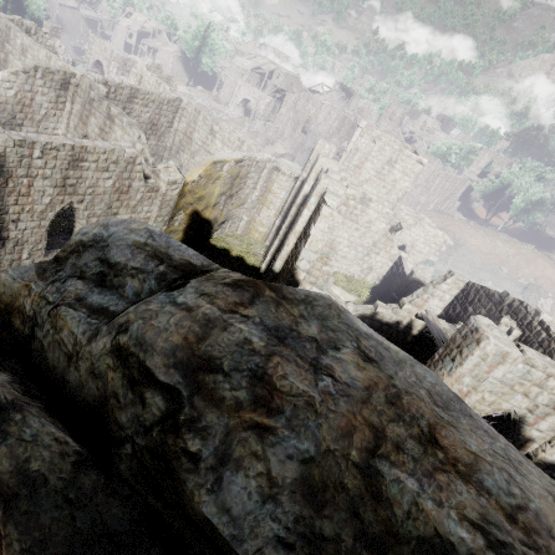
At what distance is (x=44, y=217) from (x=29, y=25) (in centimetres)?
2179

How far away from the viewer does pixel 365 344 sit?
6.38 feet

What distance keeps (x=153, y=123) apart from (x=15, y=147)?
18.3 m

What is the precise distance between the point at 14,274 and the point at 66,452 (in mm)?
1472

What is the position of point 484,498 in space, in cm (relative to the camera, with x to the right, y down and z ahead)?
(75, 81, 149)

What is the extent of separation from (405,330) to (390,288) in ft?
23.5

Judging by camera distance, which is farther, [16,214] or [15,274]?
[16,214]

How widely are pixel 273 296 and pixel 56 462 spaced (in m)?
1.28

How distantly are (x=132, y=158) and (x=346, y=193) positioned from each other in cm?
1068

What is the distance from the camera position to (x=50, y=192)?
16.6m

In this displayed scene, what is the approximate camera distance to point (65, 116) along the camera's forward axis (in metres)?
24.9

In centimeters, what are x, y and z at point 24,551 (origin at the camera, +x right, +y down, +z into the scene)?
(-112, 121, 163)

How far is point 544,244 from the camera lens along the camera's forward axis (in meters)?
72.9

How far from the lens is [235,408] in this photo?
167 cm

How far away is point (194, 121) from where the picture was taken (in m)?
32.1

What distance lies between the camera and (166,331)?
181 cm

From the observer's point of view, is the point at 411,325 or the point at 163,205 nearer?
the point at 163,205

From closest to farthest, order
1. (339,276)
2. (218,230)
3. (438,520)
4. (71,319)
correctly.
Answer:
(438,520) < (71,319) < (218,230) < (339,276)

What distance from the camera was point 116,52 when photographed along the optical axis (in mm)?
47548

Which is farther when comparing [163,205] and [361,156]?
[361,156]

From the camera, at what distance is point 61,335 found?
2.18 meters

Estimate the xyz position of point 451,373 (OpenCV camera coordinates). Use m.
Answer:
(5.28, 2.98, 12.58)

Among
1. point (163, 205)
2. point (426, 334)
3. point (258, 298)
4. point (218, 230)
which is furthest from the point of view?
point (218, 230)
